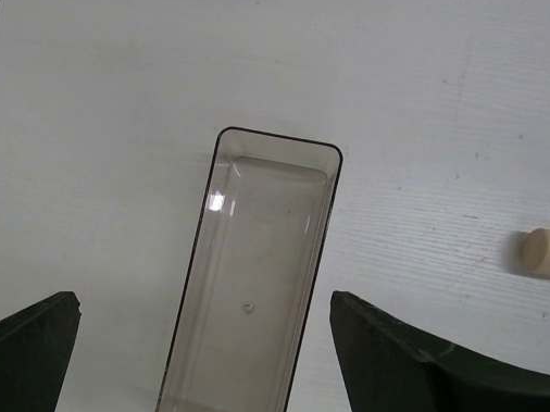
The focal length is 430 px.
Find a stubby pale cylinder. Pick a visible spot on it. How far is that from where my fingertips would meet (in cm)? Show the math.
Where the fingertips would meet: at (200, 300), depth ≈ 14.9 cm
Stubby pale cylinder: at (541, 253), depth ≈ 26.7 cm
Ahead = object depth - fingertip depth = 26.7 - 14.9 = 11.8 cm
Right of the fingertips ≈ 21.2 cm
Down from the fingertips ≈ -1.6 cm
Total distance = sqrt(ahead^2 + right^2 + down^2) = sqrt(11.8^2 + 21.2^2 + (-1.6)^2) = 24.3 cm
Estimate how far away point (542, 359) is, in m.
0.285
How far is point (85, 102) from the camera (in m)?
0.343
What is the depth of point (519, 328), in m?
0.288
